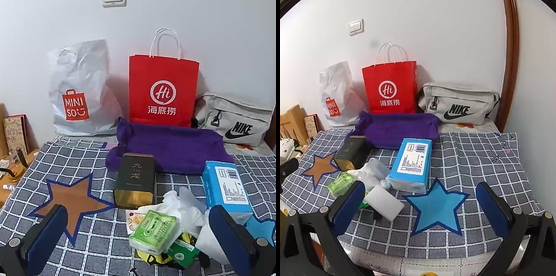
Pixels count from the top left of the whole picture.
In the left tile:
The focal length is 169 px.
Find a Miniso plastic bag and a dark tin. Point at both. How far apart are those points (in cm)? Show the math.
Miniso plastic bag: pixel (80, 91), depth ≈ 44.4 cm
Dark tin: pixel (135, 179), depth ≈ 33.6 cm
Offset in the image plane ≈ 29.0 cm
Depth offset = 44.4 - 33.6 = 10.8 cm
Total distance = sqrt(offset in the image plane^2 + depth offset^2) = sqrt(29.0^2 + 10.8^2) = 30.9 cm
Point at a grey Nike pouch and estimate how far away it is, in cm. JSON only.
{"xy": [234, 121], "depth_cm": 53.8}
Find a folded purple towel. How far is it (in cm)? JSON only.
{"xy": [169, 145], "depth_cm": 54.7}
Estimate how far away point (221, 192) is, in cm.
32.0
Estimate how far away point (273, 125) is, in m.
0.646
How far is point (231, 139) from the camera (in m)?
0.573
